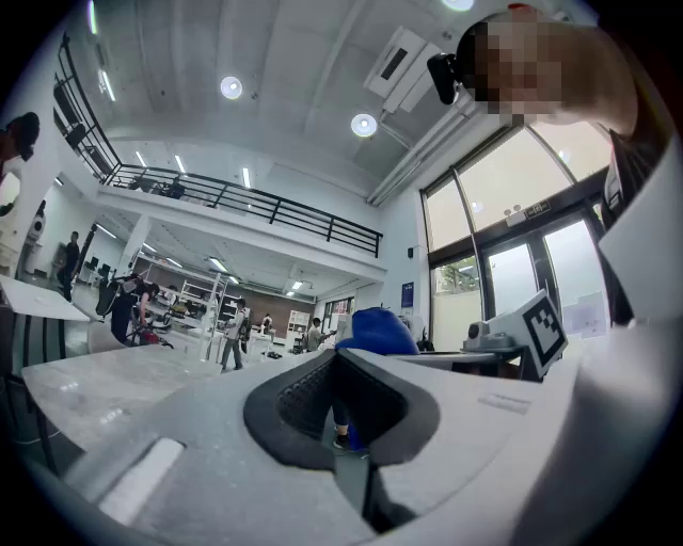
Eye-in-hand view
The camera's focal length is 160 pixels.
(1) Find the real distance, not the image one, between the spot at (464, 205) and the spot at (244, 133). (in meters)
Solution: 5.70
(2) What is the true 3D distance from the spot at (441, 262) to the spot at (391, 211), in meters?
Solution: 2.14
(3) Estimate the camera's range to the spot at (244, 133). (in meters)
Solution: 3.33
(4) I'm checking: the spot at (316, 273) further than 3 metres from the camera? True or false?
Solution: true
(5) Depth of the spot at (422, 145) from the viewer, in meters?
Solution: 2.73
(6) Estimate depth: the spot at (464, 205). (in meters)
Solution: 2.42
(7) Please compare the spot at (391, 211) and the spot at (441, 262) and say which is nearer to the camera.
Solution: spot at (441, 262)
